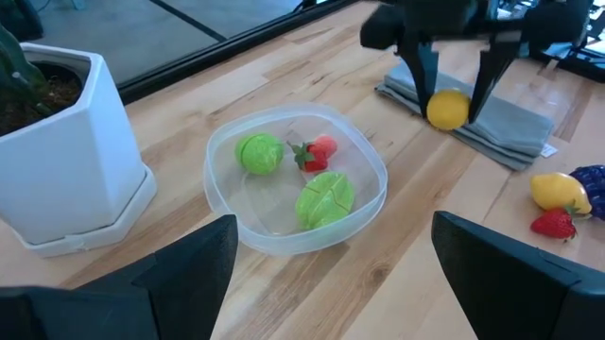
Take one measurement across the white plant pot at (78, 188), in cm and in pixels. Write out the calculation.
True span ≈ 17.8 cm
Edges: (78, 51), (78, 250)
Span in the image = 250 - 51 = 199 px
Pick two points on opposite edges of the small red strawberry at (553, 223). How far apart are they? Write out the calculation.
True span ≈ 3.0 cm
Edges: (553, 209), (553, 237)
Span in the image = 237 - 209 = 28 px
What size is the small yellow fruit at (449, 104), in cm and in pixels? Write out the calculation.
True span ≈ 4.1 cm
Edges: (449, 89), (449, 129)
Span in the image = 129 - 89 = 40 px
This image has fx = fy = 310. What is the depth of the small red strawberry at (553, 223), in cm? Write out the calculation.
Distance = focal length × true span / span in the image = 310 × 3.0 / 28 = 33.2 cm
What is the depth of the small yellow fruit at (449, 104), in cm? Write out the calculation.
Distance = focal length × true span / span in the image = 310 × 4.1 / 40 = 31.8 cm
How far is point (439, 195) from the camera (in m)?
0.356
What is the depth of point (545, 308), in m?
0.061
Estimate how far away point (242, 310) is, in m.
0.263
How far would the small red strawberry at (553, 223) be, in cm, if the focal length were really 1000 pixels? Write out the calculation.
Distance = focal length × true span / span in the image = 1000 × 3.0 / 28 = 107.1 cm
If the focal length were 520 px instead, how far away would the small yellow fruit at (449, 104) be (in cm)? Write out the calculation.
Distance = focal length × true span / span in the image = 520 × 4.1 / 40 = 53.3 cm
